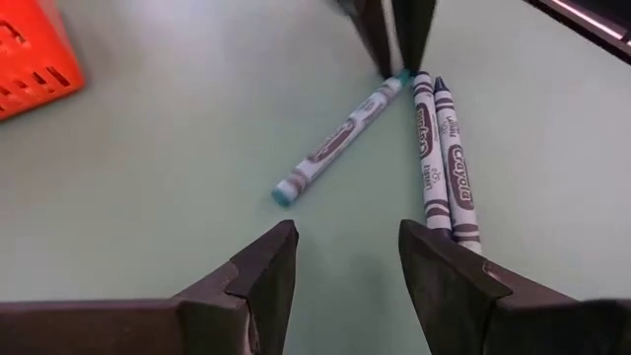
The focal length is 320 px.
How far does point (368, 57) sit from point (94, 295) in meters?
0.16

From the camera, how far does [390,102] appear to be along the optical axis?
15.2 cm

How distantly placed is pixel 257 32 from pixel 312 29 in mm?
31

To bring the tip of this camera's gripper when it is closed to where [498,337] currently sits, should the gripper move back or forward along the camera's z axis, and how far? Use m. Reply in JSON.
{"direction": "back", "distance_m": 0.053}

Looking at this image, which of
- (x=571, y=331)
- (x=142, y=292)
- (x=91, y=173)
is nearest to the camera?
(x=571, y=331)

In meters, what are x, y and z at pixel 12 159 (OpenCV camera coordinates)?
(-0.134, -0.010, 0.139)

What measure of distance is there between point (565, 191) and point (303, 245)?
105mm

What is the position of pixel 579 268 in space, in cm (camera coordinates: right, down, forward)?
(9.0, 3.0, 10.9)

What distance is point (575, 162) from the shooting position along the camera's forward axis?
13.2 cm

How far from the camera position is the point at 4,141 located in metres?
0.14

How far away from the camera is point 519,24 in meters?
0.18

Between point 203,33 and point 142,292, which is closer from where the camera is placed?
point 142,292

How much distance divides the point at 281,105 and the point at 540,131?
118 mm

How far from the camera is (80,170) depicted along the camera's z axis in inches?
5.33

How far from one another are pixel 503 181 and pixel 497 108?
0.04 metres

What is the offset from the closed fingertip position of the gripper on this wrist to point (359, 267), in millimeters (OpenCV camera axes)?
(4, 11, 1)

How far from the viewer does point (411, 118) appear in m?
0.14

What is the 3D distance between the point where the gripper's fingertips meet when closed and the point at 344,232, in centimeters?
0.8

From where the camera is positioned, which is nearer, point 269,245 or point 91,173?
point 269,245

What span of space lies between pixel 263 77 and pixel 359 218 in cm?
9.0

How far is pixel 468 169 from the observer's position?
131mm

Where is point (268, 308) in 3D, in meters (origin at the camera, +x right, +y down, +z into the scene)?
(-0.011, 0.028, 0.071)

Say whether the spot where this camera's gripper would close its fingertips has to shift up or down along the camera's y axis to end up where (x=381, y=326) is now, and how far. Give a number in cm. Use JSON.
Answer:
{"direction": "down", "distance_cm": 2.7}

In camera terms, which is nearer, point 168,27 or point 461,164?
point 461,164

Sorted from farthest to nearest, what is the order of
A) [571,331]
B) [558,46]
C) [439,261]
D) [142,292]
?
[558,46] → [142,292] → [439,261] → [571,331]

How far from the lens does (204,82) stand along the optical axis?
0.531 ft

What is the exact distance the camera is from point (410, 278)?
96 mm
